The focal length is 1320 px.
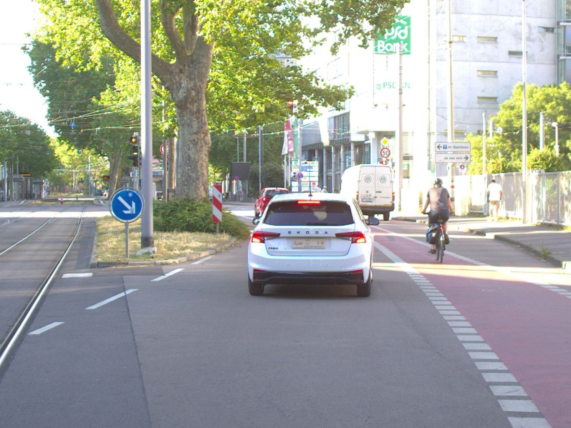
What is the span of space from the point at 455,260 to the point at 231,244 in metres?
6.16

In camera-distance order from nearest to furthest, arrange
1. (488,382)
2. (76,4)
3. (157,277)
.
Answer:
(488,382) < (157,277) < (76,4)

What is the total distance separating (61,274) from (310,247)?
7209 millimetres

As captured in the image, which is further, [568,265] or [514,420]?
[568,265]

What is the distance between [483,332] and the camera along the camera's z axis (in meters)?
14.1

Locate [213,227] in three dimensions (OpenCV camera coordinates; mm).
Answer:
(-1980, 382, 36318)

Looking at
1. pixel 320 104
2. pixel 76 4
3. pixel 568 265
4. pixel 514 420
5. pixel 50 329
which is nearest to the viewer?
pixel 514 420

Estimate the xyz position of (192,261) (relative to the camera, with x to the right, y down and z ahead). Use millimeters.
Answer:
(-1811, 929, 25558)

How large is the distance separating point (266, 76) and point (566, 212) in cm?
1152

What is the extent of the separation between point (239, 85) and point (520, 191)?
60.2 feet

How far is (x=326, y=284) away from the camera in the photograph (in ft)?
57.3

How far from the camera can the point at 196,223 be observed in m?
36.3

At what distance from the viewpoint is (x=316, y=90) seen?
4827cm

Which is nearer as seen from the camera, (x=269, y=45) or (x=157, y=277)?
(x=157, y=277)

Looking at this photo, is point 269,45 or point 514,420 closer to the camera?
point 514,420

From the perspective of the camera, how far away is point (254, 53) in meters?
47.2

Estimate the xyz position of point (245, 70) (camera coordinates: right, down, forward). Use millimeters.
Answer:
(-1358, -4874, 44906)

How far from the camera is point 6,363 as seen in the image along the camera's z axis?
1167 cm

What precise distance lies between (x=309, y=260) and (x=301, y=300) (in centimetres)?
66

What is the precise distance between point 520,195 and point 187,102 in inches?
915

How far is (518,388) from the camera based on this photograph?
1026cm

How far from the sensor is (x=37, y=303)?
1727 centimetres

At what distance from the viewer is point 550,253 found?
106ft
